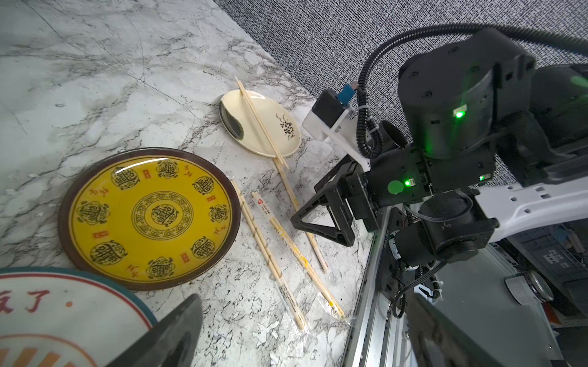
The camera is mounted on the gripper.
<question>Relative to my gripper, is the white plate at (280, 125) on the left or the right?</question>
<answer>Going by the photo, left.</answer>
<question>How far to go forward till I'm level with the yellow plate at (149, 210)? A rough figure will do.</question>
<answer>0.11 m.</answer>
<question>What's the left-right separation from the fingertips to the yellow plate at (149, 210)? A rough figure will do.</question>
<answer>That's 0.15 m to the left.</answer>
<question>How far must the jaws travel forward to reach the level of the white plate at (280, 125)? A rough figure will do.</question>
<answer>Around 0.34 m to go.</answer>
